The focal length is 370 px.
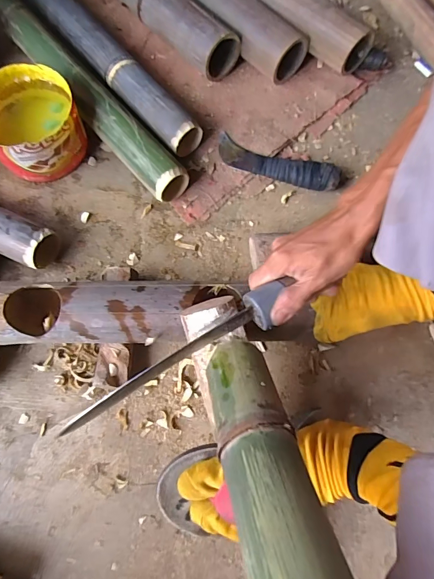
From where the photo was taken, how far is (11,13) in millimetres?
616

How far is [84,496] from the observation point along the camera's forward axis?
0.485 metres

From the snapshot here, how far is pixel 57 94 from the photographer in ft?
1.931

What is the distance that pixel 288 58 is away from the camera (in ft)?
1.982

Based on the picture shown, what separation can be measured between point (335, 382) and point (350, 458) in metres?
0.173

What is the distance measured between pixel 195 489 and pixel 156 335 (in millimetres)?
169

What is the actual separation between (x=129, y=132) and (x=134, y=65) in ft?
0.449

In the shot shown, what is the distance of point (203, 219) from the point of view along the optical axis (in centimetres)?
59.3

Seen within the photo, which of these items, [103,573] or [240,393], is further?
[103,573]

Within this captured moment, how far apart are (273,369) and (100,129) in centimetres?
45.1

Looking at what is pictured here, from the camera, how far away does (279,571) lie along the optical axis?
8.88 inches

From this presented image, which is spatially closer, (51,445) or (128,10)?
(51,445)

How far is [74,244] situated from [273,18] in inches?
19.34

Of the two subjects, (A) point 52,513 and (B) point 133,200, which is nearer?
(A) point 52,513

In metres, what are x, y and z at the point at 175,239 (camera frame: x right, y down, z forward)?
(-0.066, -0.081, 0.584)

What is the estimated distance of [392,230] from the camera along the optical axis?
0.252 m

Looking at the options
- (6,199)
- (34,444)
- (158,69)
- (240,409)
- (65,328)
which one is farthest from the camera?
(158,69)

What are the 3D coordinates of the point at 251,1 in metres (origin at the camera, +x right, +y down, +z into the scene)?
(0.057, -0.485, 0.603)

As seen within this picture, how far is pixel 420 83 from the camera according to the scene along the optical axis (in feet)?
2.151

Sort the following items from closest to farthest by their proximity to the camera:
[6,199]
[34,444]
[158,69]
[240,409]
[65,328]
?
[240,409]
[65,328]
[34,444]
[6,199]
[158,69]

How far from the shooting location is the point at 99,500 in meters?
0.485

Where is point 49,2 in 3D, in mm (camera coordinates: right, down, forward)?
(-297, -509, 624)

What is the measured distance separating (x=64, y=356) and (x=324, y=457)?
35.6 centimetres
